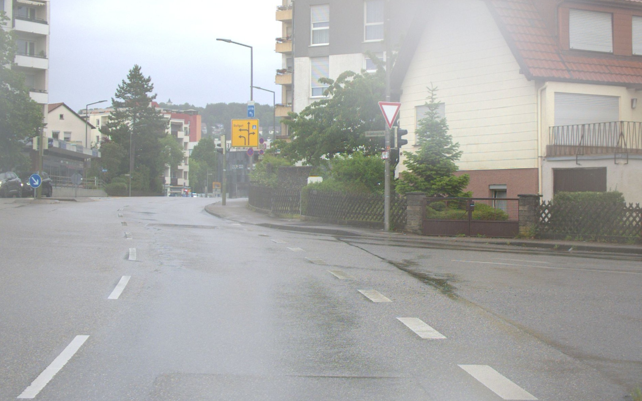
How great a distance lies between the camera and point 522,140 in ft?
110

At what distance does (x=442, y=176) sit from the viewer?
3217 cm

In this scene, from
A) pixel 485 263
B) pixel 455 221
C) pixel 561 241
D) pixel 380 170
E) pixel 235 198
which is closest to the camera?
pixel 485 263

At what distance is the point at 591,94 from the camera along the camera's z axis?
109ft

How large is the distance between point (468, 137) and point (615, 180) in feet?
21.3

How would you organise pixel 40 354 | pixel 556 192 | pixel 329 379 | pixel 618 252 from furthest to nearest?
pixel 556 192 > pixel 618 252 > pixel 40 354 > pixel 329 379

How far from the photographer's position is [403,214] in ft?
105

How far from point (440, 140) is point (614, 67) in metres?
5.95

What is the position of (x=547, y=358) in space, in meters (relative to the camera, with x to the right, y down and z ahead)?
(1.96, 1.36, 10.09)

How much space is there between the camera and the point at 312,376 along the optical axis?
901 centimetres

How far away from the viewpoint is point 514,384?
8892mm

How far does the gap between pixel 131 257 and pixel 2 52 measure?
55.0m

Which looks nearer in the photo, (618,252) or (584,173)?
(618,252)

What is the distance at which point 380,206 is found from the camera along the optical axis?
32642 millimetres

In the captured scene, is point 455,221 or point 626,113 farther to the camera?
point 626,113

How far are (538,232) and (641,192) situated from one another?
3.27 metres

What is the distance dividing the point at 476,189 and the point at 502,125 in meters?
2.25

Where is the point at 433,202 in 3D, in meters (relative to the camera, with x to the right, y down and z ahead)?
(3.02, 0.05, 31.12)

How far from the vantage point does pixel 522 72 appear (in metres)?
33.7

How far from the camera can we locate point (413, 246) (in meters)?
25.8

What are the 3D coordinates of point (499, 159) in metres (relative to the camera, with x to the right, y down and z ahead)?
(5.31, -1.22, 34.59)

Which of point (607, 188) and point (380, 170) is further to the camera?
point (380, 170)

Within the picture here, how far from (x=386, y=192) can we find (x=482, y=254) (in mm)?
13312
